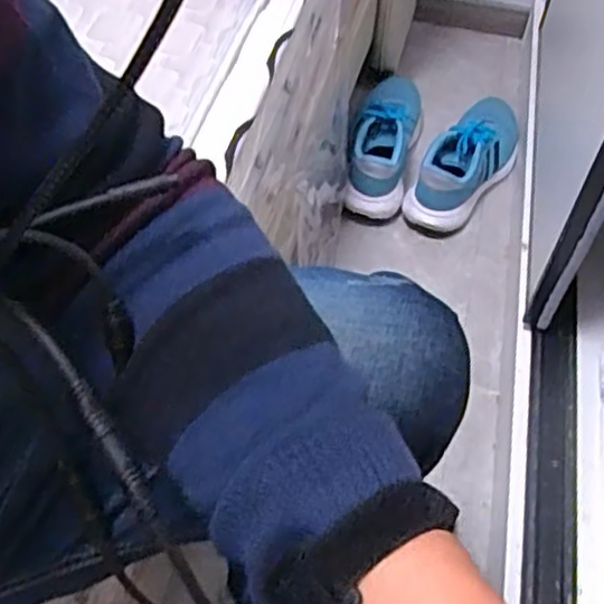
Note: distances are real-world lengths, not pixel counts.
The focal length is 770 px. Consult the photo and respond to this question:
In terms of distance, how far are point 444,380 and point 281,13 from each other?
484 millimetres

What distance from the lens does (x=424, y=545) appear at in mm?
280

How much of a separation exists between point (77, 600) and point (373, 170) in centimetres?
81.9

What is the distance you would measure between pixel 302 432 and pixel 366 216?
3.124 feet

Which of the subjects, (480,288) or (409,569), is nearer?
(409,569)

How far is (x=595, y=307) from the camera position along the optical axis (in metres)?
0.993

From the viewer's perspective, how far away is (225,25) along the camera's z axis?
2.417ft

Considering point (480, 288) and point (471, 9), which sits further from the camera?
point (471, 9)

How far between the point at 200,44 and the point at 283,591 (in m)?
0.557

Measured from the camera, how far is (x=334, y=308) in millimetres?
430

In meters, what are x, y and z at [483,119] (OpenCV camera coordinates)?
(0.307, -0.309, 1.260)

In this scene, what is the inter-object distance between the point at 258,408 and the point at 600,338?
766 mm

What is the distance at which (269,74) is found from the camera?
0.708m

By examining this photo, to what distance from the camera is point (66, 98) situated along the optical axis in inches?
12.30

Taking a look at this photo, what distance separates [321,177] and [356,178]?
2.17 inches

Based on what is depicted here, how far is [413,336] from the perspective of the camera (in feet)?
1.410

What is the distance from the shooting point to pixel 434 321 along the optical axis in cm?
44.6

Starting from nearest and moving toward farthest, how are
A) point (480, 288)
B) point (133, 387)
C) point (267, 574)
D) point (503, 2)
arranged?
point (267, 574) < point (133, 387) < point (480, 288) < point (503, 2)

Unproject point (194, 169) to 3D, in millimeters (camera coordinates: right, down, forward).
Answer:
(-54, -67, 383)

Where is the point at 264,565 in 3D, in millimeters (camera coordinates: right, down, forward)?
(-14, 100, 303)

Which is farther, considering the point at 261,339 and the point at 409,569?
the point at 261,339

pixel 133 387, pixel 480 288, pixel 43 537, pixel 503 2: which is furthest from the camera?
pixel 503 2

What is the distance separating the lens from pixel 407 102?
4.146ft
